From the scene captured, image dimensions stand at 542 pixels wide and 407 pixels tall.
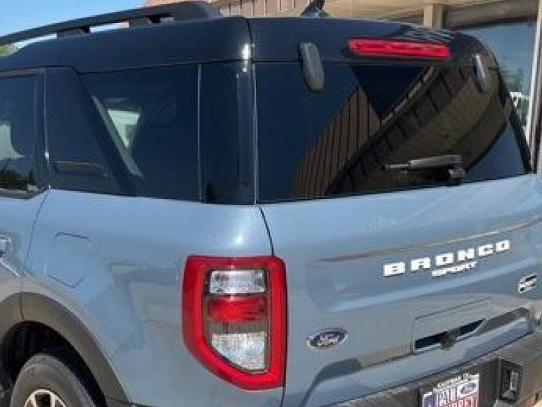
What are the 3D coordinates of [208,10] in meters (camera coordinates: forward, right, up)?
(2.51, -0.21, 0.63)

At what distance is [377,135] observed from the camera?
93.4 inches

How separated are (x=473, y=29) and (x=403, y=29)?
6470mm

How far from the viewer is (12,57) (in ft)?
9.51

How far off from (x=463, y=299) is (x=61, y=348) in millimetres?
1349

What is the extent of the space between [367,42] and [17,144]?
4.31 ft

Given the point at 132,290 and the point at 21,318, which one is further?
the point at 21,318

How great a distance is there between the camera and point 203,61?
2179 mm

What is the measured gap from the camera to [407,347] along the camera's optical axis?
7.65 feet

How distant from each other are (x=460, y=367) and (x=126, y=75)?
1445 mm

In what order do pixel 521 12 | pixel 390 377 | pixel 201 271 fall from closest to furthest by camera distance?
pixel 201 271 < pixel 390 377 < pixel 521 12

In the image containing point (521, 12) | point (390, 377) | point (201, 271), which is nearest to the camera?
point (201, 271)

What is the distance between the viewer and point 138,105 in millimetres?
2347

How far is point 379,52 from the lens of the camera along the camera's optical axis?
244 cm

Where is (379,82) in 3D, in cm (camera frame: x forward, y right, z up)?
(243, 34, 38)

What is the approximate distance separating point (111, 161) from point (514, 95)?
6.68 m

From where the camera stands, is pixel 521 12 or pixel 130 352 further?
pixel 521 12

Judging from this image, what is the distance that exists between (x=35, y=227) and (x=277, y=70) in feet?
3.18

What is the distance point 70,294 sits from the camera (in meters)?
2.25

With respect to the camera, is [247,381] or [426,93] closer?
[247,381]

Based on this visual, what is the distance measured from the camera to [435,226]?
7.81 ft

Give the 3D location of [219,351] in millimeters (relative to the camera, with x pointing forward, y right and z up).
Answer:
(1959, -136, -390)

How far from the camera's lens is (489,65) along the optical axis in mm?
2913
